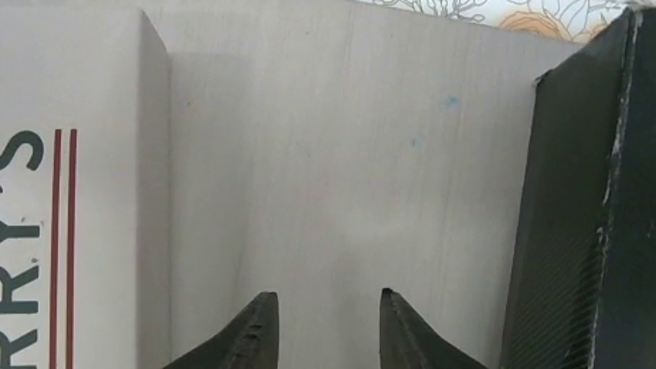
For alignment with the black box at (x=649, y=284), the direction of travel is right.
From the lens, the black box at (x=649, y=284) is about 0.13 m away.
The sideways correction needed to align the end effector with the slim box at (x=41, y=226) is 0.07 m to the left.
The approach depth from the fingertips to the slim box at (x=41, y=226) is about 0.01 m.
